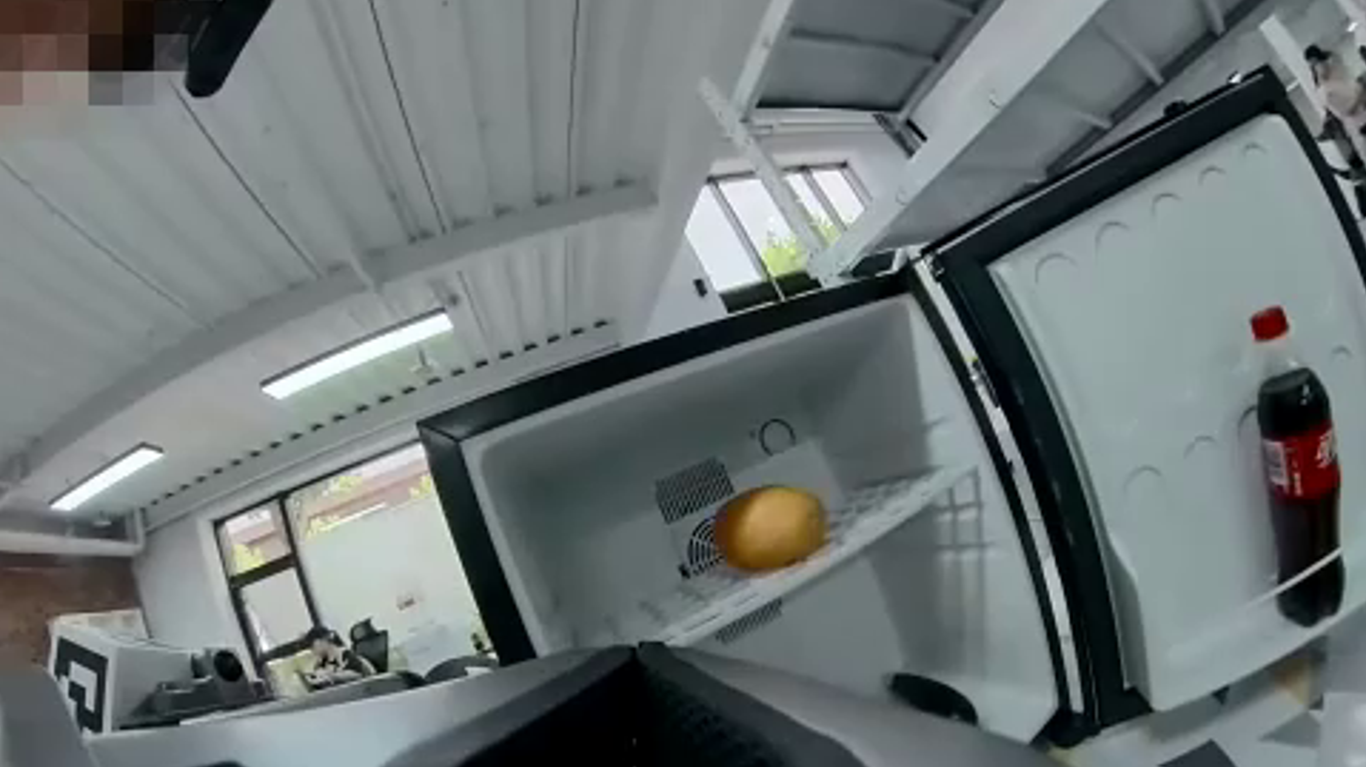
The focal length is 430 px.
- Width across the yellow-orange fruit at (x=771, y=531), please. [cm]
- Around 8.2 centimetres, I'd say.
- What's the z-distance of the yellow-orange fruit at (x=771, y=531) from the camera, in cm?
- About 28.4 centimetres from the camera.
